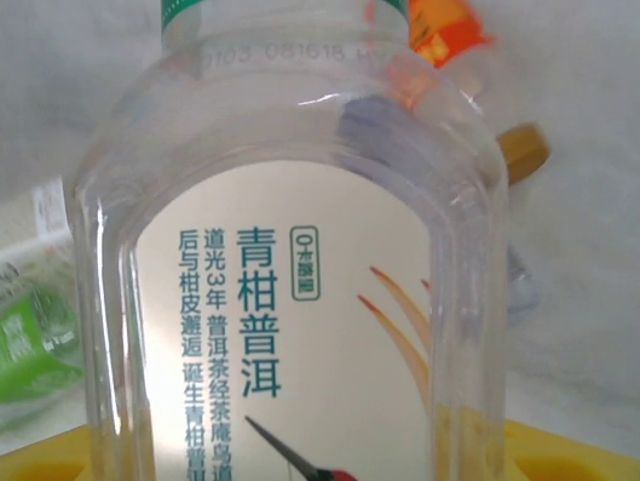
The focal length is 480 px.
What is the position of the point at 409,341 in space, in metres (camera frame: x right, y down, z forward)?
(0.013, 0.014, 0.068)

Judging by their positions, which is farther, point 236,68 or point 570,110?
point 570,110

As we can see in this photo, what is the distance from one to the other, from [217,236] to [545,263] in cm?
26.6

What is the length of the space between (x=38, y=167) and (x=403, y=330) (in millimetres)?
396

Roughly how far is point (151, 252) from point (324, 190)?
27 mm

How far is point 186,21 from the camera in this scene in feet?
0.261

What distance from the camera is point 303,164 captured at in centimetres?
6.9

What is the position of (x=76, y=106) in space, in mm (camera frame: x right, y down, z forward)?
(-208, -115, 396)

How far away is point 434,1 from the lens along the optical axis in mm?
304

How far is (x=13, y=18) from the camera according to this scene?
46.1 centimetres

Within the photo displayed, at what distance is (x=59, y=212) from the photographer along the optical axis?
0.264 metres

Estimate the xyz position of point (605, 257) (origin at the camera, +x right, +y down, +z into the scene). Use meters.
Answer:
(0.166, 0.010, 0.284)

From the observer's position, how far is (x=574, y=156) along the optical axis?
31.4 centimetres

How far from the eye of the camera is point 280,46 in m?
0.079

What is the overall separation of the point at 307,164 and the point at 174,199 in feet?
0.065

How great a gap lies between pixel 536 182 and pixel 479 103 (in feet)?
0.235

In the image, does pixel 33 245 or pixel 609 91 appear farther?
pixel 609 91

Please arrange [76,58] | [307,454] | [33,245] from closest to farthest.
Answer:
[307,454] < [33,245] < [76,58]

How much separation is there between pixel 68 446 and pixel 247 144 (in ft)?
0.181

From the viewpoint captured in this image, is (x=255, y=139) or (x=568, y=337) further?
(x=568, y=337)

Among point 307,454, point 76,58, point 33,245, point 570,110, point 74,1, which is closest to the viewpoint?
point 307,454

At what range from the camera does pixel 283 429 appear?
0.064 m

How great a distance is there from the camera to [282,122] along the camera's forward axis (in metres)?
0.075
